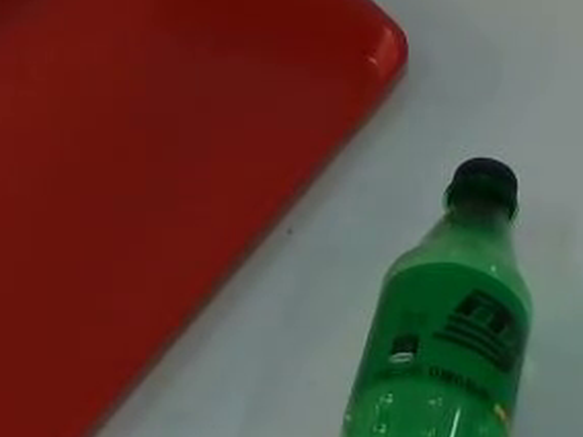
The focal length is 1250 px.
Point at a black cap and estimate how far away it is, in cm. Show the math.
Pixel: (483, 179)
Opposite edges: (453, 178), (515, 191)
Span in pixels = √((515 − 453)² + (191 − 178)²) = 63 px
True span ≈ 2.7 cm
Distance from the camera = focal length × true span / span in pixels = 1250 × 2.7 / 63 = 53.6 cm
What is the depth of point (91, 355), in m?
0.526
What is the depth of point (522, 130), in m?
0.615
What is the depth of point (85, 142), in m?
0.619
